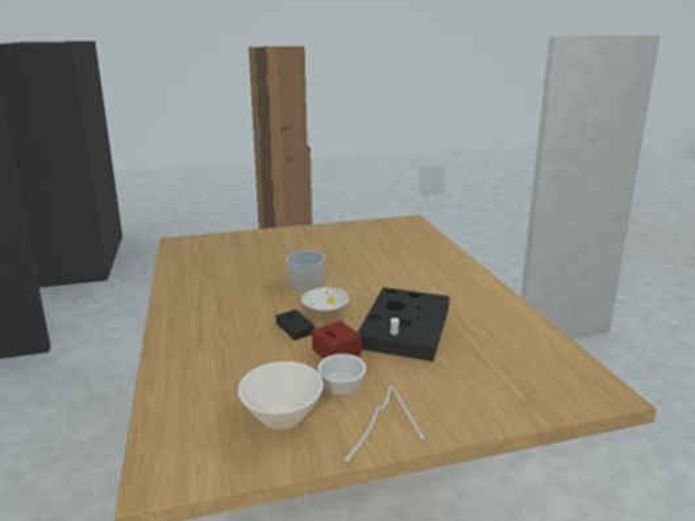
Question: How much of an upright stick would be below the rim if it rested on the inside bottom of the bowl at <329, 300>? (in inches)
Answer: About 1 in.

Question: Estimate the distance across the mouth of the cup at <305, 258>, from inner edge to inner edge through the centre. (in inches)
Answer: About 3 in.

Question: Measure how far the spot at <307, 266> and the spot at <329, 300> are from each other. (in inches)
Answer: About 4 in.

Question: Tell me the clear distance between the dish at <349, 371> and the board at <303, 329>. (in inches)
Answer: About 5 in.

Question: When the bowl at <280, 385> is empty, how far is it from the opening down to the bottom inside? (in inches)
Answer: About 2 in.

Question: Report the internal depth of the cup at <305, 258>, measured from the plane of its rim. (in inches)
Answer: About 3 in.

